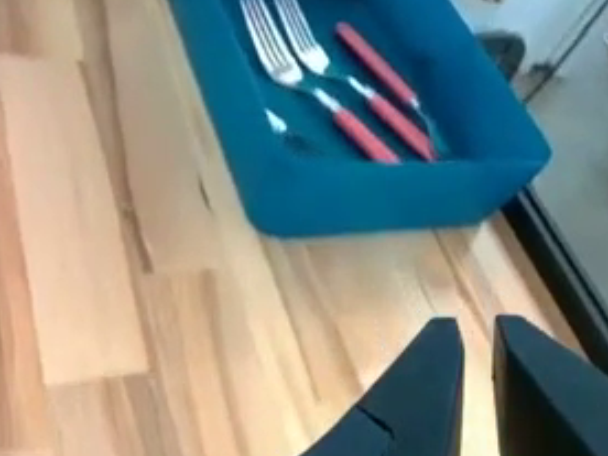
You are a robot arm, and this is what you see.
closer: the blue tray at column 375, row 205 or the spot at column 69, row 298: spot at column 69, row 298
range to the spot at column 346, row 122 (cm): 46.0
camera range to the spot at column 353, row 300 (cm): 38.5
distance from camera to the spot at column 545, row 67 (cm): 236.2
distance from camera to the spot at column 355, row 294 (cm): 38.8
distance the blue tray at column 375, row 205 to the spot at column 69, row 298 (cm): 16.0
